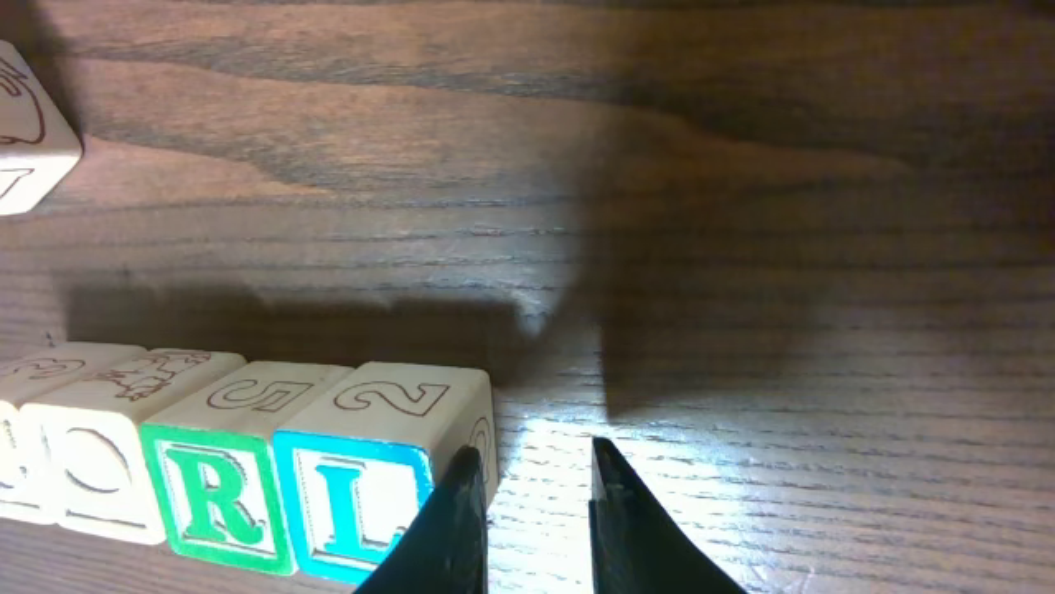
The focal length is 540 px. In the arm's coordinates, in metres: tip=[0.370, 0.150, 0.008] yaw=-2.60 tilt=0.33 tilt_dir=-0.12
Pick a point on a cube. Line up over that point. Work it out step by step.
Cube: pixel (368, 444)
Going straight down, the gripper lands at: (544, 443)
Error right in the picture ≈ -0.022 m
Error up in the picture ≈ 0.012 m
Picture right, in the arm's axes = (cos(yaw), sin(yaw)) = (cos(-2.60), sin(-2.60)) = (-0.857, -0.516)
Picture up, in the arm's axes = (-sin(yaw), cos(yaw)) = (0.516, -0.857)
Move = error right × picture right + error up × picture up = -0.022 × (-0.857, -0.516) + 0.012 × (0.516, -0.857) = (0.025, 0.001) m
Goal = tip + move = (0.370, 0.150) + (0.025, 0.001) = (0.395, 0.151) m
Distance to move = √(0.025² + 0.001²) = 0.025 m
Lined up before the move (within 0.02 m)? 0.025 ≥ 0.02, so no
